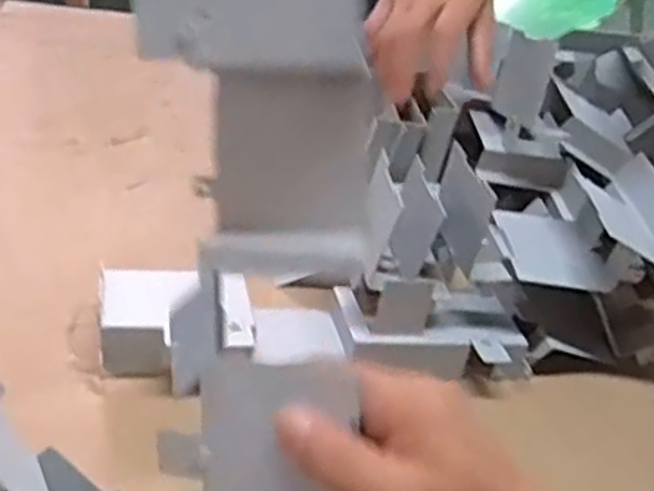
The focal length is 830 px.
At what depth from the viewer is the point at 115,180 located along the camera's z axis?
0.757 meters

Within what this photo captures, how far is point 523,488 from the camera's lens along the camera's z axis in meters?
0.365

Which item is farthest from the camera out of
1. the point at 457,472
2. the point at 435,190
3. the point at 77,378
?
the point at 435,190

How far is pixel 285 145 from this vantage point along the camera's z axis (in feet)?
1.181

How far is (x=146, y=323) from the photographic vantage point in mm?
574

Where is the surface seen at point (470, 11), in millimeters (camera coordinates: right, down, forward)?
(115, -189, 672)

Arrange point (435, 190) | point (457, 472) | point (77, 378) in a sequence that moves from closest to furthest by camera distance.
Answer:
point (457, 472) < point (77, 378) < point (435, 190)

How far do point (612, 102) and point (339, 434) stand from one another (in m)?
0.579

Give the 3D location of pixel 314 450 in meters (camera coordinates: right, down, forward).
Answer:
(-0.006, 0.085, 0.353)

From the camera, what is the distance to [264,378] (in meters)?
0.377

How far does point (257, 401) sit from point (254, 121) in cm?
12.6

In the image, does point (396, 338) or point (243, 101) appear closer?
point (243, 101)

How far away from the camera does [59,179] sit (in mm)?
757

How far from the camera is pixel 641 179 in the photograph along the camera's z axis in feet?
2.362

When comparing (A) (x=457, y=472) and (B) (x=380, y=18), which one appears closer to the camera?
(A) (x=457, y=472)

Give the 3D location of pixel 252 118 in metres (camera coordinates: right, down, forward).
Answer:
(-0.033, -0.056, 0.359)

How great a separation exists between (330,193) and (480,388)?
349 millimetres

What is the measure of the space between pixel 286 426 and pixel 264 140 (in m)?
0.124

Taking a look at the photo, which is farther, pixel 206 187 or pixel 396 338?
pixel 396 338

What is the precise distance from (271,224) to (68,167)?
46.5 centimetres

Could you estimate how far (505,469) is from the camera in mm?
366

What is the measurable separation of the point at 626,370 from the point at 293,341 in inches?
10.53

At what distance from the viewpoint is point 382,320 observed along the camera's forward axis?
63.4 cm
